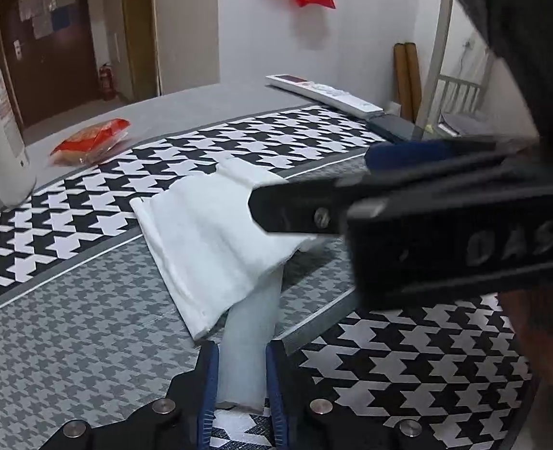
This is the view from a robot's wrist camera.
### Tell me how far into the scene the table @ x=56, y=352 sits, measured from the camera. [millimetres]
Approximately 108 mm.

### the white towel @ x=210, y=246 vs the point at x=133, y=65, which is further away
The point at x=133, y=65.

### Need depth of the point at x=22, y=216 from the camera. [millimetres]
Approximately 185 mm.

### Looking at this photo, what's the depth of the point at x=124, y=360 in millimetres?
Approximately 113 mm.

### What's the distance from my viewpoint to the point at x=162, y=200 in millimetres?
Approximately 186 mm.

